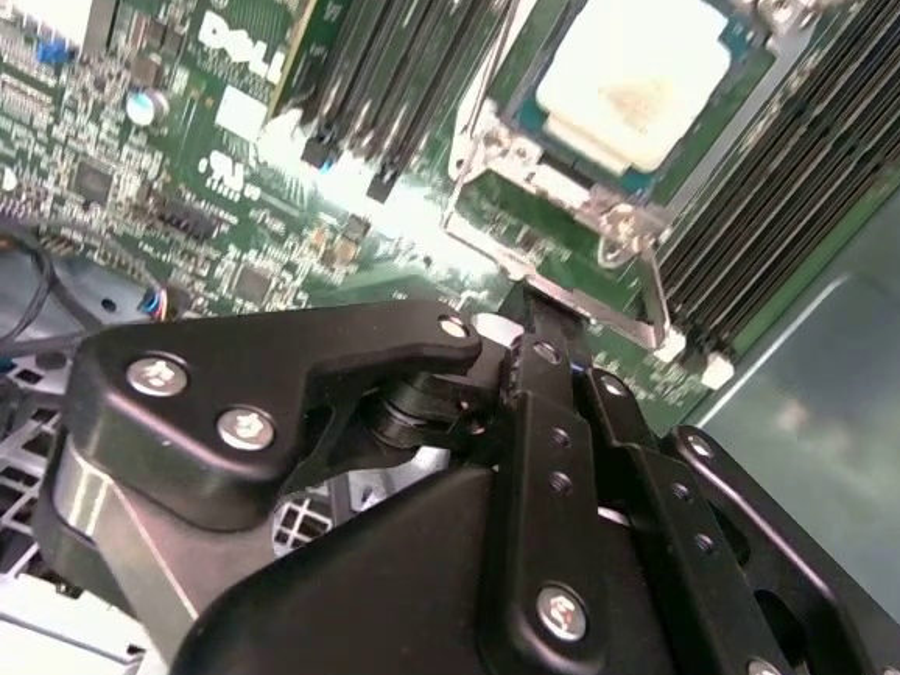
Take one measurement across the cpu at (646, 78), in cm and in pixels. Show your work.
True size ≈ 4.4 cm
Edges: (568, 29), (699, 112)
Size in pixels = √((699 − 568)² + (112 − 29)²) = 155 px
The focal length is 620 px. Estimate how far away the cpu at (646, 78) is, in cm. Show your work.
Distance from the camera = focal length × true size ÷ size in pixels = 620 × 4.4 ÷ 155 = 17.6 cm
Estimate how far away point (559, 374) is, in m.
0.132
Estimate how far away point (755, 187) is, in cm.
19.3
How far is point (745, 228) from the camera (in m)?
0.199
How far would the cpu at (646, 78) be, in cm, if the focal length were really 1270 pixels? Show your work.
Distance from the camera = focal length × true size ÷ size in pixels = 1270 × 4.4 ÷ 155 = 36.1 cm
